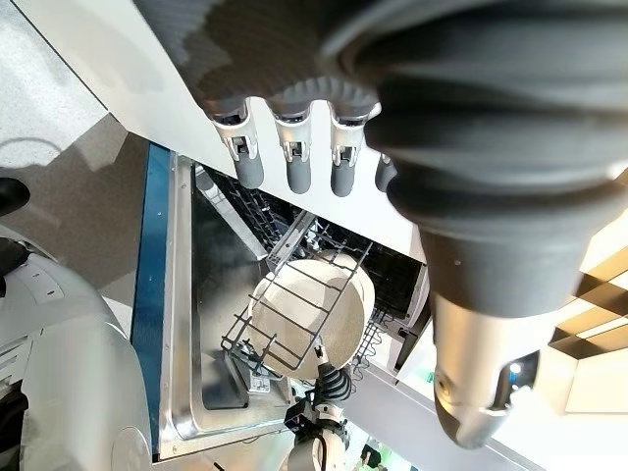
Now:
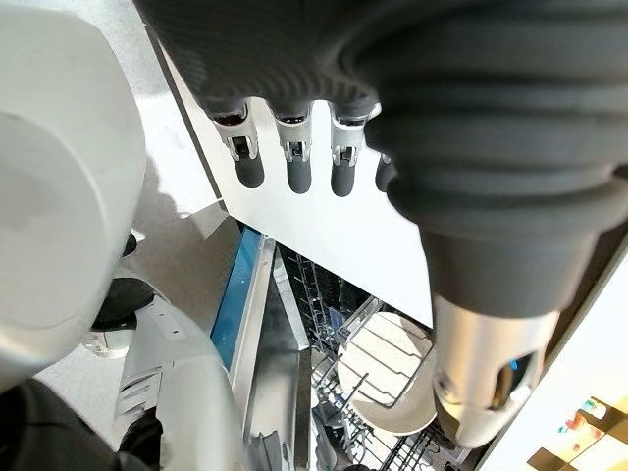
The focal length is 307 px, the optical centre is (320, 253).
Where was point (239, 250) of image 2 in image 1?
[148, 176]
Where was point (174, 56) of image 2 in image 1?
on the gripper
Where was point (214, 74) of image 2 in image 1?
on the gripper
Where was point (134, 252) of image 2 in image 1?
[26, 197]
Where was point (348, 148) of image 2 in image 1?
on the gripper
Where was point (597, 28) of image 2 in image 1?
on the gripper
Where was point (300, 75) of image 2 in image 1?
on the gripper
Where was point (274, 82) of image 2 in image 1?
on the gripper
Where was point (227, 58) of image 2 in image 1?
on the gripper
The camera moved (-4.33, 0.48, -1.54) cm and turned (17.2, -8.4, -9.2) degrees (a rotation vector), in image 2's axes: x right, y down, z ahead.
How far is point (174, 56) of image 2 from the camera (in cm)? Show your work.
Match in image 1: it moves with the camera, so can't triangulate
Estimated depth ≈ 8.1 cm
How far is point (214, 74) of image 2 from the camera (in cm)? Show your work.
Match in image 1: it moves with the camera, so can't triangulate
Estimated depth ≈ 8.4 cm
